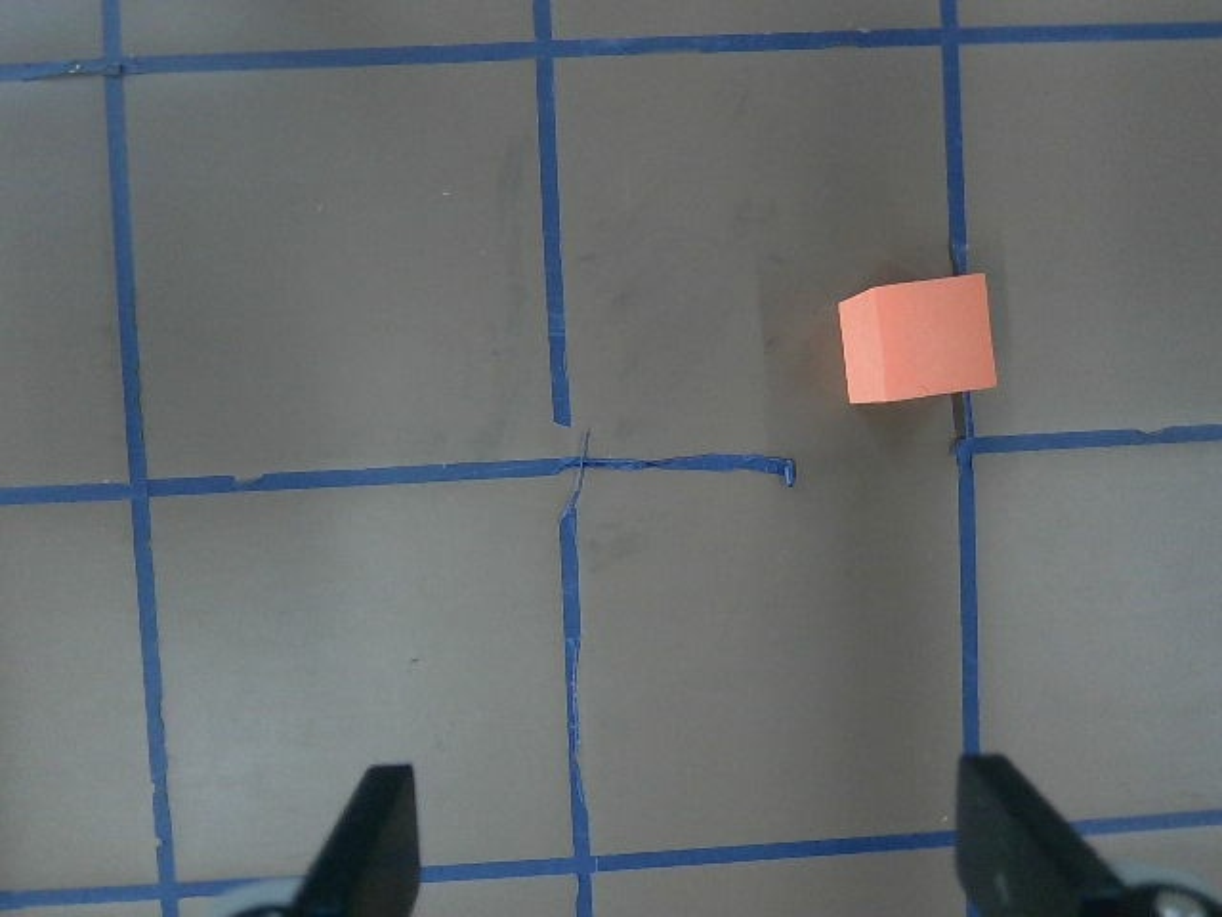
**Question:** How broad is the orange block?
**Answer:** I'd put it at 8cm.

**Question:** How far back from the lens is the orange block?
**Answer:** Depth: 46cm.

